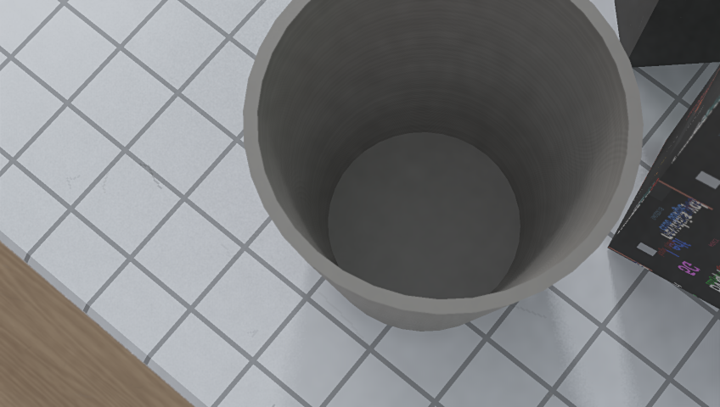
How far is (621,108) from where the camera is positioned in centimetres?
26.2

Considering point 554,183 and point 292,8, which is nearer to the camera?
point 292,8

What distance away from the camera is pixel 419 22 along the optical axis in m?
0.295

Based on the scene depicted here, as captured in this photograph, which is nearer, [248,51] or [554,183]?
[554,183]

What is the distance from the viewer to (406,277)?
1.094 feet

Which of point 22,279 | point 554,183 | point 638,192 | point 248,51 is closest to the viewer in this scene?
point 554,183

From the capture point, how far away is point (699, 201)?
0.912ft

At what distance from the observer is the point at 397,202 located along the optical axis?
0.339 meters

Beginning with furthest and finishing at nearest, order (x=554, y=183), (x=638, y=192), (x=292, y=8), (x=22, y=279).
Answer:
(x=22, y=279) → (x=638, y=192) → (x=554, y=183) → (x=292, y=8)

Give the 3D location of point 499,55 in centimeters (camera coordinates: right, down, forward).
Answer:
(3.4, -3.6, 30.0)

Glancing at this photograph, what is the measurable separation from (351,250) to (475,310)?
9.2 cm

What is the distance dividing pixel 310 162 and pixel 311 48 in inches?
1.54

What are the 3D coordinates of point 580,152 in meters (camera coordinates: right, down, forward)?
(0.051, -0.012, 0.288)

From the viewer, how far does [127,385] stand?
1180 millimetres

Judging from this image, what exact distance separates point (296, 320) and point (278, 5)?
0.093 metres

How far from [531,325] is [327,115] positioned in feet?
0.264

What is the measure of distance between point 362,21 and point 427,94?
4.4 centimetres

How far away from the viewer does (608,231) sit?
0.825 ft

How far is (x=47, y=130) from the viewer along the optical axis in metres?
0.350

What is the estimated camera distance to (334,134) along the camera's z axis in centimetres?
32.1

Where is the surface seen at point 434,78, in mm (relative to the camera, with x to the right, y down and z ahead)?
(19, -32, 318)
